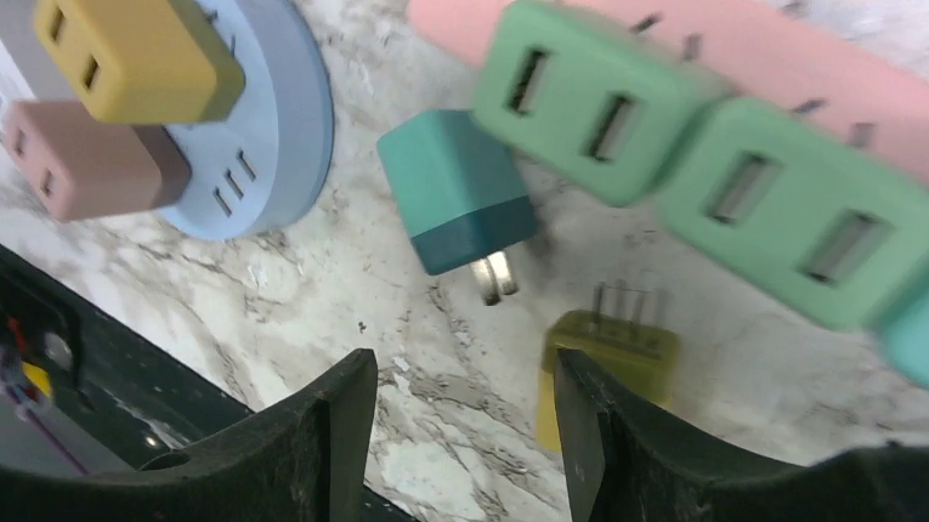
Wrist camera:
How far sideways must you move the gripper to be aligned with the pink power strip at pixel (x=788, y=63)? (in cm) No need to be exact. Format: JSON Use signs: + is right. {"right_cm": 7}
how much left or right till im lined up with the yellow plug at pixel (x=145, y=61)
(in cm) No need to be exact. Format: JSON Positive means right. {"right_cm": -10}
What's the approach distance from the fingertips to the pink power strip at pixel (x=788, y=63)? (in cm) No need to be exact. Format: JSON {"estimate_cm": 3}
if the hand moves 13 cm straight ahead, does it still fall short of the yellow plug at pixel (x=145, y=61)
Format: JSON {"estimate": false}
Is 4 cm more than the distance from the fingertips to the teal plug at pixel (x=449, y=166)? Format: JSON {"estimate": false}
